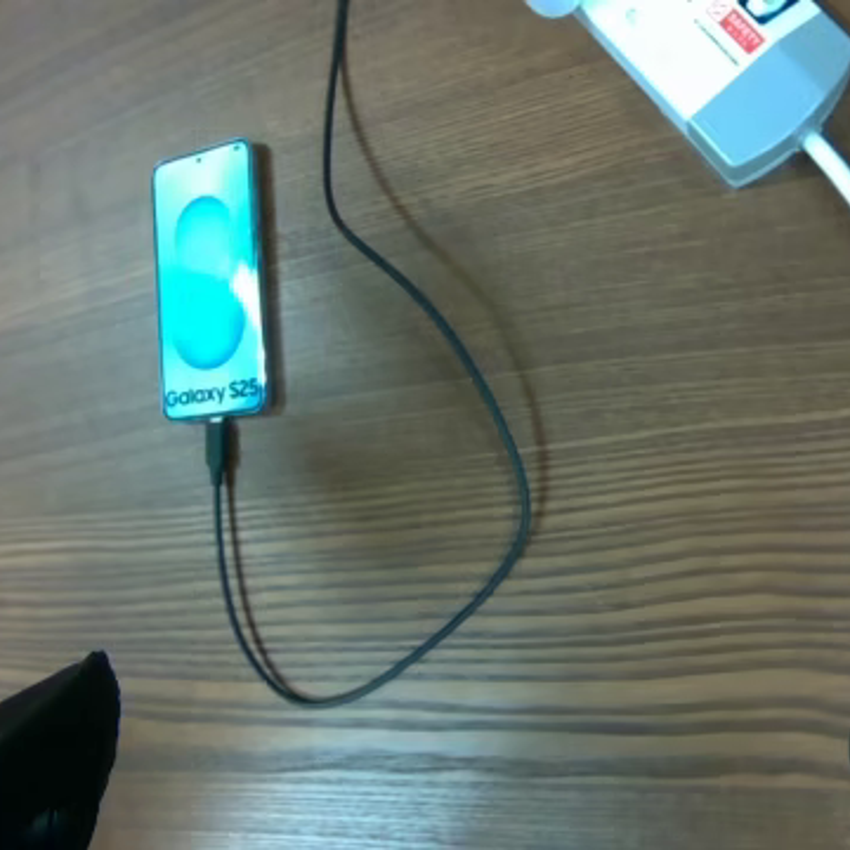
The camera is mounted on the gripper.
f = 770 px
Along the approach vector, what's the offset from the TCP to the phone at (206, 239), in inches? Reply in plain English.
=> Projected onto the approach axis, the distance from the fingertips to the phone at (206, 239) comes to 13.5 in.
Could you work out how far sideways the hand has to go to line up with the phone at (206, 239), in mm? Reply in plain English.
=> To line the gripper up with the phone at (206, 239), it needs to move 153 mm left.
